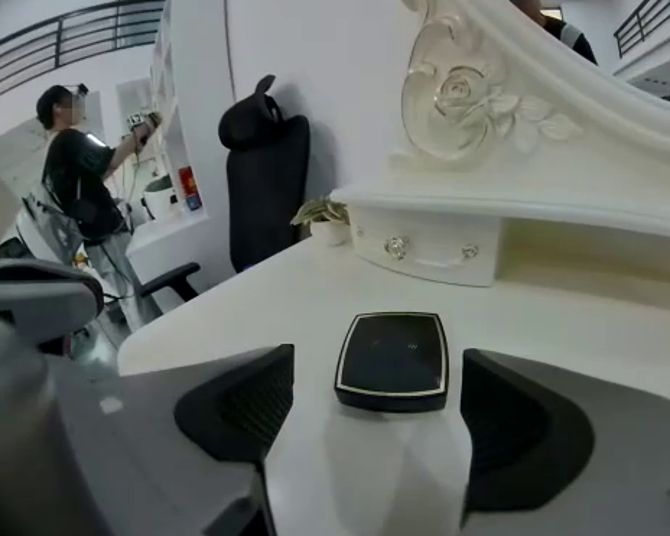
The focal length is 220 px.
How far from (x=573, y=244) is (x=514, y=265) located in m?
0.083

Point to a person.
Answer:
[78,192]

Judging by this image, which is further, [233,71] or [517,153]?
[233,71]

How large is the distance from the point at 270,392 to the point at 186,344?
0.192 meters

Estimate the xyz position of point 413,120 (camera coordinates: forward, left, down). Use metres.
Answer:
(0.236, -0.098, -0.195)

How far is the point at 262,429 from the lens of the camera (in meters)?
0.069

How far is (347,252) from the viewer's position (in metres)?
0.307

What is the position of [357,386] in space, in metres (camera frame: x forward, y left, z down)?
(0.116, -0.011, 0.066)

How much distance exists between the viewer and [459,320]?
156 millimetres

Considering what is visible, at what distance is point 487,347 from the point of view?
0.127 metres

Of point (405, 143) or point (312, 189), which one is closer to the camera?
point (405, 143)

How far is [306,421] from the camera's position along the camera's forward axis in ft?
0.405

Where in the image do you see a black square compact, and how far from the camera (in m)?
[393, 359], 0.124 m

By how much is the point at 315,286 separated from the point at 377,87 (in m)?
0.374

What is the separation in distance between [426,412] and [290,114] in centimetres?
71.7

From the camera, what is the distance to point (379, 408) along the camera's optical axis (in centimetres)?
11.3

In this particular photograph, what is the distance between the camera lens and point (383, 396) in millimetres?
107

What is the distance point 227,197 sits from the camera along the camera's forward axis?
923mm
